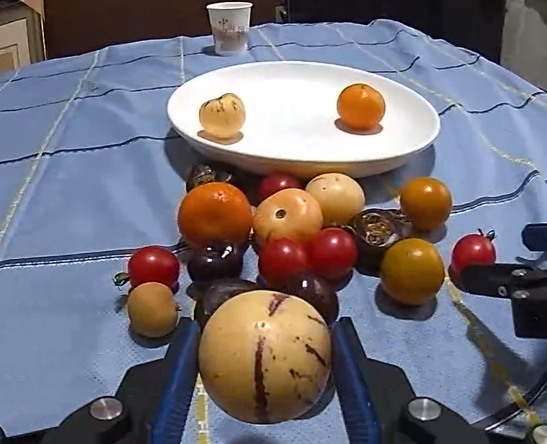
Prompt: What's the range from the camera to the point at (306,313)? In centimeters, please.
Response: 11.7 cm.

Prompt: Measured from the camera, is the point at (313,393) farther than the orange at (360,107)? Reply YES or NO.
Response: NO

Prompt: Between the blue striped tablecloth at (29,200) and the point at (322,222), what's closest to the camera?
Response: The point at (322,222).

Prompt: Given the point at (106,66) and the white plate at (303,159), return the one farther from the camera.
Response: I think the point at (106,66).

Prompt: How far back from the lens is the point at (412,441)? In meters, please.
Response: Its depth is about 0.068 m.

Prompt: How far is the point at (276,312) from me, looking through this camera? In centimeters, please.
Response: 11.4 cm, roughly.

